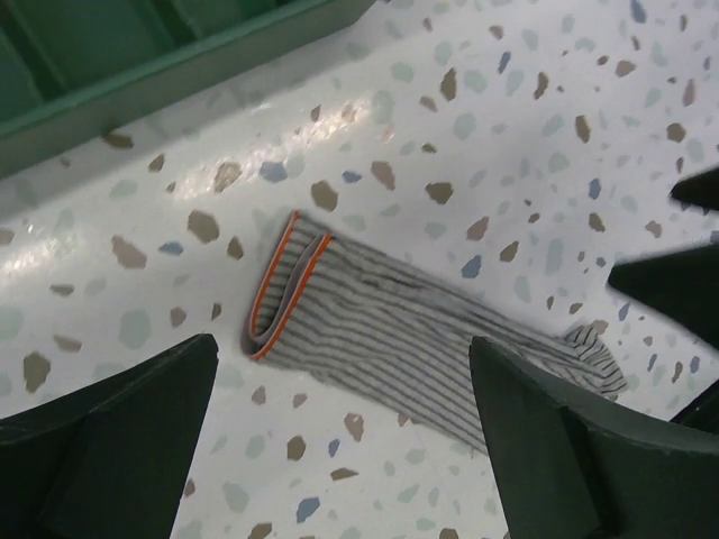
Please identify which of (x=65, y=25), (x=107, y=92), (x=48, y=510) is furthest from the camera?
(x=65, y=25)

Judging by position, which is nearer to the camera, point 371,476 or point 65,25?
point 65,25

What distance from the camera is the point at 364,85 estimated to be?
26.3 cm

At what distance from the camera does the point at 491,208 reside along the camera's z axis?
0.987ft

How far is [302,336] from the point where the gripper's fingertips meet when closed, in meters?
0.121

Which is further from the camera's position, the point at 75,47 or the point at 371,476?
the point at 371,476

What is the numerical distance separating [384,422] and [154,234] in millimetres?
182

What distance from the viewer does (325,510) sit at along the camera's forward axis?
0.281 metres

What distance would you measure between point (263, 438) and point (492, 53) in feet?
0.944

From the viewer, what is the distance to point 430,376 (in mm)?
297

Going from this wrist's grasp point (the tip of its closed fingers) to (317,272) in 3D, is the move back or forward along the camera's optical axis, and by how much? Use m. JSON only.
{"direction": "forward", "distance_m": 0.115}

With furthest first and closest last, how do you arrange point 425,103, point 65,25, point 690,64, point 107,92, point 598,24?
point 690,64
point 598,24
point 425,103
point 65,25
point 107,92

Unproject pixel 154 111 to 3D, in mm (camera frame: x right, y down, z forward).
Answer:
(-110, -83, 224)

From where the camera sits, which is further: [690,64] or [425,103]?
[690,64]

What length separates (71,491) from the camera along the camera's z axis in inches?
2.91

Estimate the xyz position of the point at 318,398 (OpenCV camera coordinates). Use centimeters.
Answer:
(-3.0, 7.8, 27.2)

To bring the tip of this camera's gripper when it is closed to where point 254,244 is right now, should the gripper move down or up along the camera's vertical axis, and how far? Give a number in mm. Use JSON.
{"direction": "up", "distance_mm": 41}

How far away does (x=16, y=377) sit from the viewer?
21.8cm

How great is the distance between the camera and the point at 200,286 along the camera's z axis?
0.796 ft

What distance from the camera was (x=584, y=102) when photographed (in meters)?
0.319

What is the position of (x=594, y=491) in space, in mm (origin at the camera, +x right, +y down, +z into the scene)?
(37, 35, 70)

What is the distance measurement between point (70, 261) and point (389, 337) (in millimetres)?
184

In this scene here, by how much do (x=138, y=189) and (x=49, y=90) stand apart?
0.059 m

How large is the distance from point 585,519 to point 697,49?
0.425 meters

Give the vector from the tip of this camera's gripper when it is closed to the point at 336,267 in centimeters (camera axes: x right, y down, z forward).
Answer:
(-1.0, -2.8, 11.9)

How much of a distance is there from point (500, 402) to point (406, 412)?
18.7 centimetres

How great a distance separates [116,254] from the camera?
0.745 feet
